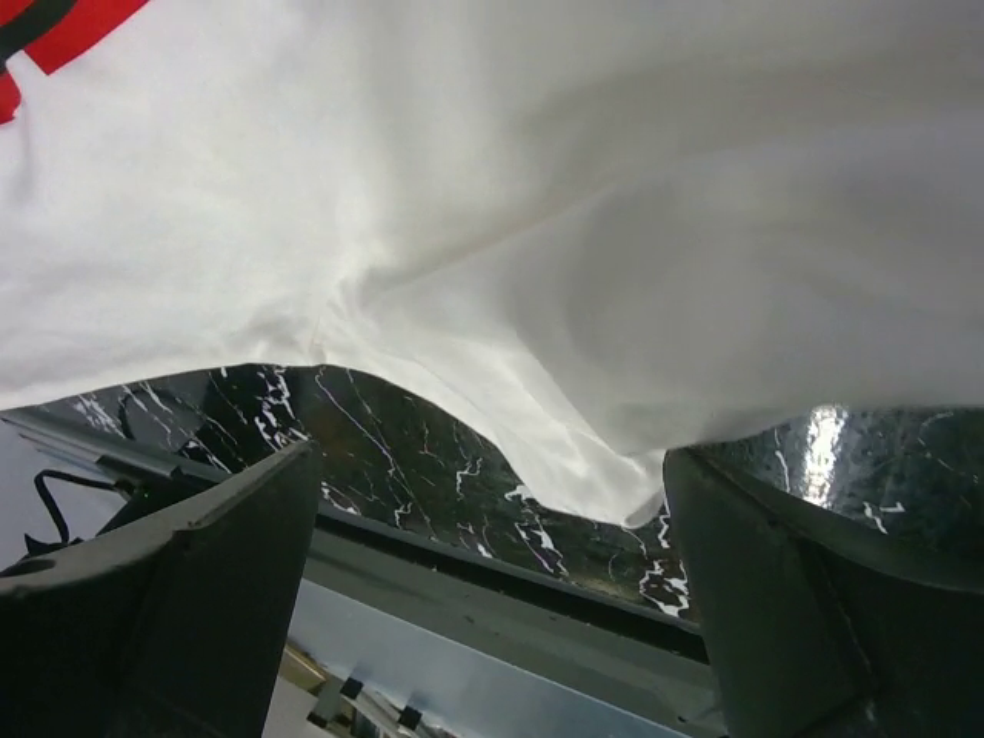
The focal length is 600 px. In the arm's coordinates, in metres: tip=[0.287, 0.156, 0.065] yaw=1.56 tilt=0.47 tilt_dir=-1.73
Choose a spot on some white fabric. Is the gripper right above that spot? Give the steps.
White fabric: at (626, 229)
Spot straight below the gripper: (551, 357)
Gap right in the picture ≈ 0.012 m
Gap up in the picture ≈ 0.038 m
Picture right, in the arm's axes = (cos(yaw), sin(yaw)) = (cos(1.56), sin(1.56)) = (0.011, 1.000)
Picture up, in the arm's axes = (-sin(yaw), cos(yaw)) = (-1.000, 0.011)
Move = gap right × picture right + gap up × picture up = 0.012 × (0.011, 1.000) + 0.038 × (-1.000, 0.011) = (-0.038, 0.012) m
Goal = tip + move = (0.287, 0.156) + (-0.038, 0.012) = (0.249, 0.168) m
Distance to move = √((-0.038)² + 0.012²) = 0.040 m
Lined up (within 0.02 m)? 0.040 ≥ 0.02, so no
